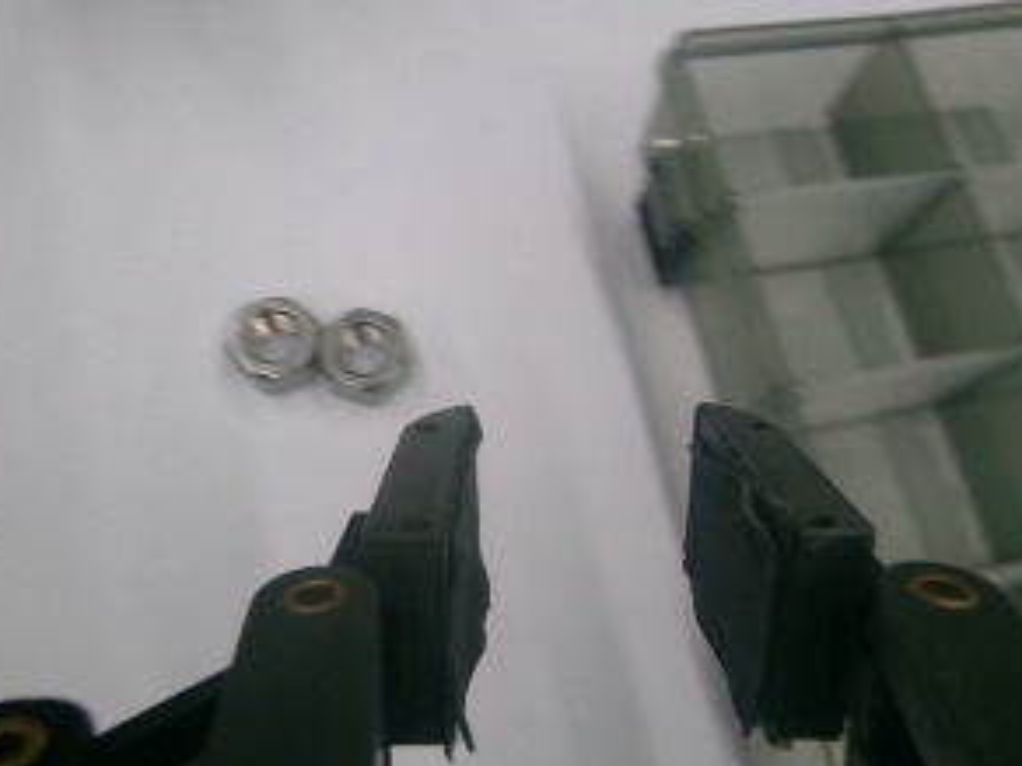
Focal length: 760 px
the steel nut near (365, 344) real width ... 2.3 cm.
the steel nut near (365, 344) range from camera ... 20.2 cm.
